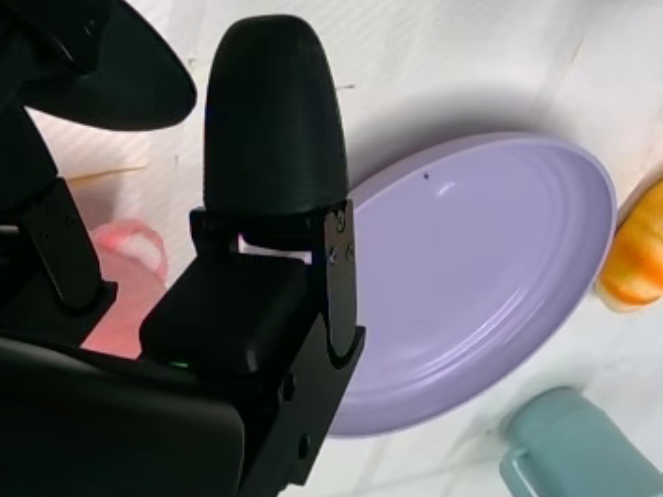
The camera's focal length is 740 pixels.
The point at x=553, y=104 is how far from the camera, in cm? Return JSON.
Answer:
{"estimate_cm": 35.1}
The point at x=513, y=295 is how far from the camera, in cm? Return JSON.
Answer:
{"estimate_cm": 43.1}
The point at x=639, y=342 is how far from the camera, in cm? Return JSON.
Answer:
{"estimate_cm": 55.6}
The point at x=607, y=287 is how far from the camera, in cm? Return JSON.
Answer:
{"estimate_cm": 45.9}
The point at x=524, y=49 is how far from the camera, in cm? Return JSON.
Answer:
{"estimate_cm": 32.1}
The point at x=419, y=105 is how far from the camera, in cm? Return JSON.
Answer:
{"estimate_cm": 31.5}
